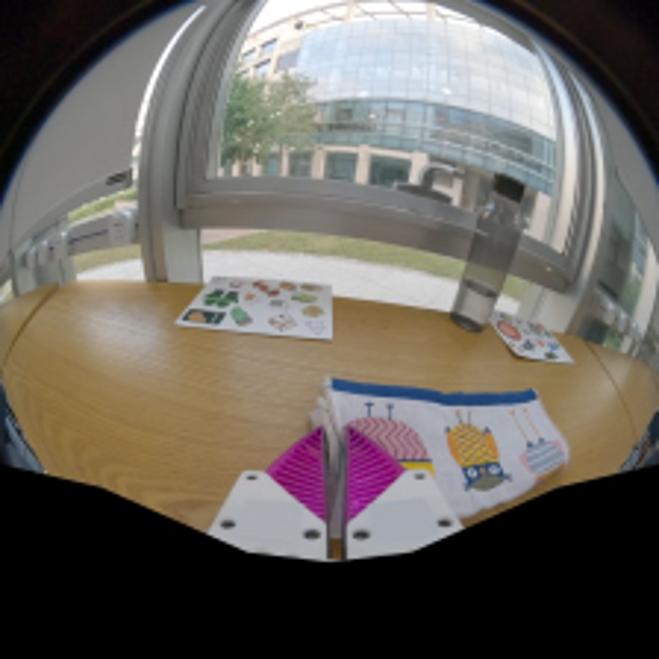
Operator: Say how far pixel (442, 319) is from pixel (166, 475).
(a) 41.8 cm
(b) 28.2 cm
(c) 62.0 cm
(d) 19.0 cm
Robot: a
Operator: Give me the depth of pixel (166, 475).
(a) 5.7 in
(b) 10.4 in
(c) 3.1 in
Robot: a
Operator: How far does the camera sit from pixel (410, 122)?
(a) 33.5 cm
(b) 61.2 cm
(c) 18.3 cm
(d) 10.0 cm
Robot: a
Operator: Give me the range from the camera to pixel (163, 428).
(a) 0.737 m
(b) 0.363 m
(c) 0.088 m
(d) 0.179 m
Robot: d
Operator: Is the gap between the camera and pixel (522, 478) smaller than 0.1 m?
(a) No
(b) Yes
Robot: a
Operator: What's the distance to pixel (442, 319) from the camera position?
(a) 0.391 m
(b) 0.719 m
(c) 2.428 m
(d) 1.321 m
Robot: a
